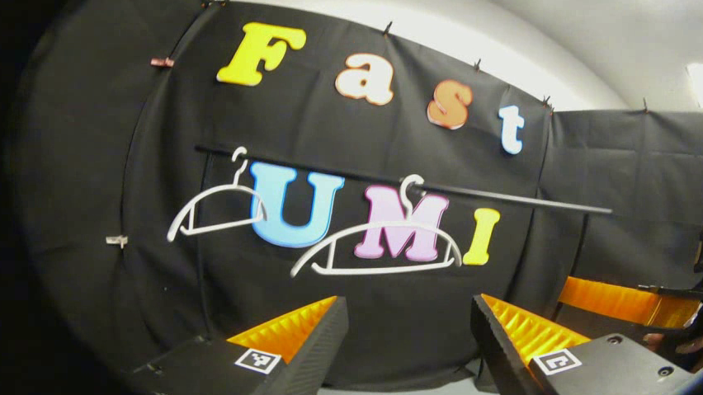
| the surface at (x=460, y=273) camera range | 103.0 cm. |
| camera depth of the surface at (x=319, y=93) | 90.4 cm. |
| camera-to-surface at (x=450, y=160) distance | 101.3 cm. |
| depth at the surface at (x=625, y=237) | 59.8 cm. |
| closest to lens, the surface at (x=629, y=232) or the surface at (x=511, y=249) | The surface at (x=629, y=232). |
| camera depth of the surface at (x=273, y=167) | 88.3 cm. |
